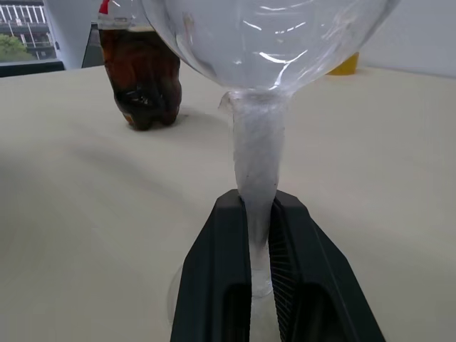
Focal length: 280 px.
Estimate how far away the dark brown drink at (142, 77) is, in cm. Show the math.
True size ≈ 6.7 cm
Edge pixels: (110, 83), (178, 71)
Apparent size = √((178 − 110)² + (83 − 71)²) = 69 px
Depth = focal length × true size / apparent size = 280 × 6.7 / 69 = 27.2 cm
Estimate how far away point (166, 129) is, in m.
0.323
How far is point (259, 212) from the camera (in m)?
0.084
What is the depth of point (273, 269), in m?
0.079
